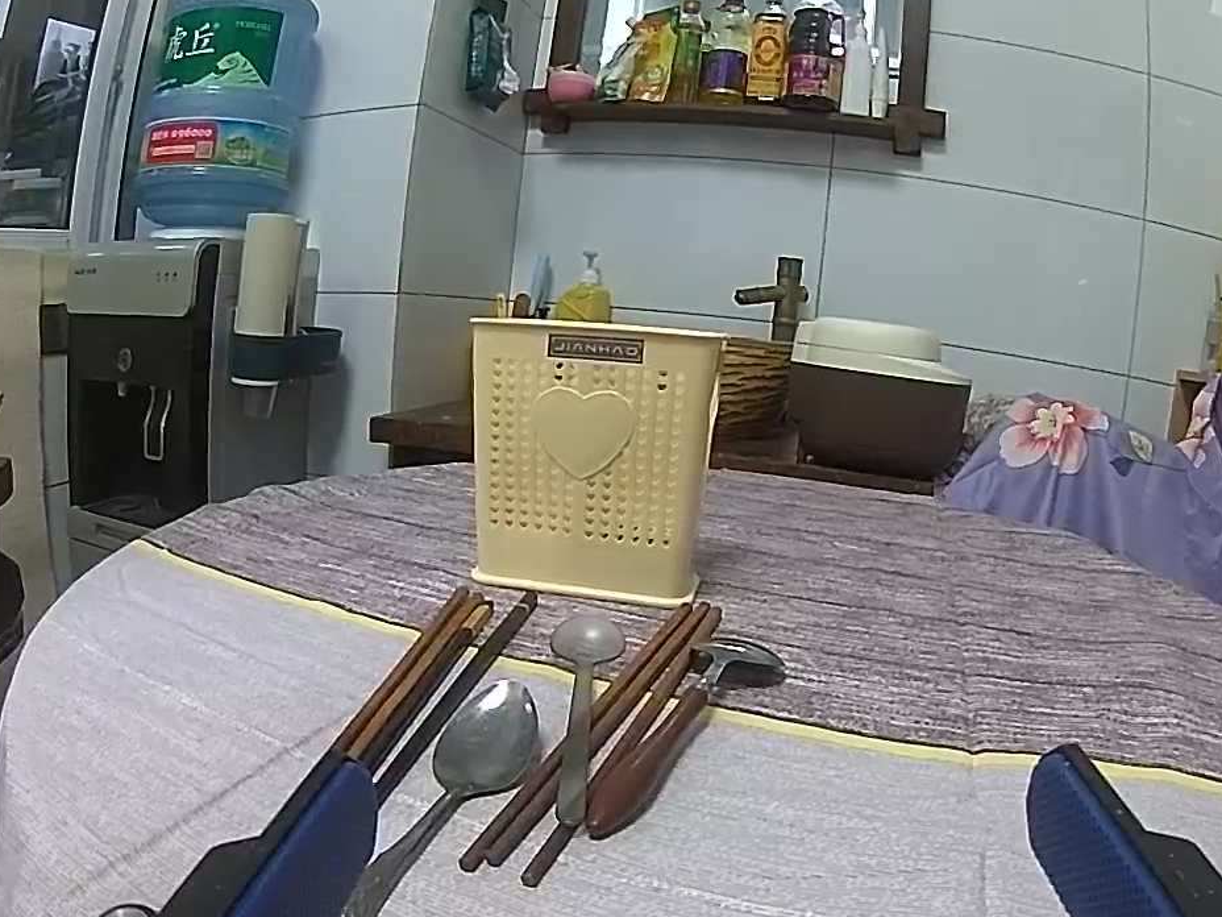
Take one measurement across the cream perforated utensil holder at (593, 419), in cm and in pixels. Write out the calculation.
Actual size ≈ 13.1 cm
Edges: (476, 448), (705, 471)
Apparent size = sqrt((705 - 476)^2 + (471 - 448)^2) = 230 px
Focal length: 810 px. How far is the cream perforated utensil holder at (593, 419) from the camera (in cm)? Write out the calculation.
Distance = focal length * actual size / apparent size = 810 * 13.1 / 230 = 46.1 cm
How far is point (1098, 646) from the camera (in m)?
0.433
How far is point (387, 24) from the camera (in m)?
1.030
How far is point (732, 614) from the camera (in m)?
0.457
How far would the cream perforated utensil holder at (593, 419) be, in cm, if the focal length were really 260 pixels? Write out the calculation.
Distance = focal length * actual size / apparent size = 260 * 13.1 / 230 = 14.8 cm
